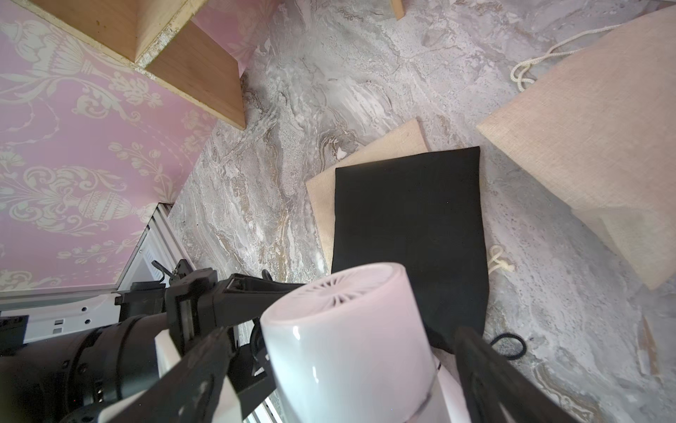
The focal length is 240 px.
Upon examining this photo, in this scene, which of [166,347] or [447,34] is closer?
[166,347]

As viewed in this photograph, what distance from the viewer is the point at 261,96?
0.549m

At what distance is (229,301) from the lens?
0.161 meters

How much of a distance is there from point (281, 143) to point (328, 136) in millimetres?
114

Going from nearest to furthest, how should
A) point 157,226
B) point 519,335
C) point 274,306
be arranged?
point 274,306 → point 519,335 → point 157,226

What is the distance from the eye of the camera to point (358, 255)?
0.357 metres

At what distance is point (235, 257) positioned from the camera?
0.502 metres

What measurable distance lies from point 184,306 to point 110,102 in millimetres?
589

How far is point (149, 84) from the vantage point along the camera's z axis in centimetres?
53.6

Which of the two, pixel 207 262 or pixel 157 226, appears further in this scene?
pixel 157 226

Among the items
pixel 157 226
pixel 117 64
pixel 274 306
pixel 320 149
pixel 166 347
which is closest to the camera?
pixel 274 306

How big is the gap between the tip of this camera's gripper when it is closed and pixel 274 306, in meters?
0.031

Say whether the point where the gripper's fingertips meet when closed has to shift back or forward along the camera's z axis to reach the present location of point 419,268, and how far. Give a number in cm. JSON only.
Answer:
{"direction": "forward", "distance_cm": 21.4}

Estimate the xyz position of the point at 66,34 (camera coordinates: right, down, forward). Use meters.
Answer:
(-0.487, -0.288, 0.422)

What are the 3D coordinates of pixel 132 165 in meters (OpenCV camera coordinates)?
(-0.515, -0.099, 0.592)

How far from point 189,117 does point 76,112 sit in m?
0.205

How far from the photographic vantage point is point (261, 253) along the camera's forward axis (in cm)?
46.7

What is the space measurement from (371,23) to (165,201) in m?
0.693

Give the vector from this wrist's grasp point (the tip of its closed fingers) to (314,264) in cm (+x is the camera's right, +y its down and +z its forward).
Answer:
(-4.1, 4.1, 31.1)

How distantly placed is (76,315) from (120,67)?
0.446 meters

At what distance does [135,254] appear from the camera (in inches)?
27.53

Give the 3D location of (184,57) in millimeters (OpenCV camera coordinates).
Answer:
(-299, -272, 459)

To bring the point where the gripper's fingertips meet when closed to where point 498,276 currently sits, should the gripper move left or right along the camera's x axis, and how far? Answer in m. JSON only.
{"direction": "right", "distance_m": 0.192}

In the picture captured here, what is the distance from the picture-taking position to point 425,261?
0.308m

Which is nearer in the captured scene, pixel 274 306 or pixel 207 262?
pixel 274 306

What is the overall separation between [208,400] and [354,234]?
0.964 feet

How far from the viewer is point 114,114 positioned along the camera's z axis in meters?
0.521
